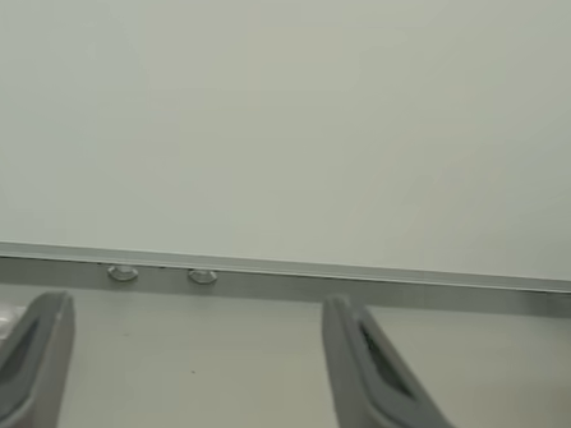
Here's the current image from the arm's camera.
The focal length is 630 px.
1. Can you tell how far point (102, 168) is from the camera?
64.7 centimeters
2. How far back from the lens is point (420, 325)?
83.9 centimeters
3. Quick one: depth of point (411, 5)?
61.8 centimeters
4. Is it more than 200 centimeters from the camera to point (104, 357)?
nope
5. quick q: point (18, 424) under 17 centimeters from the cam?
yep
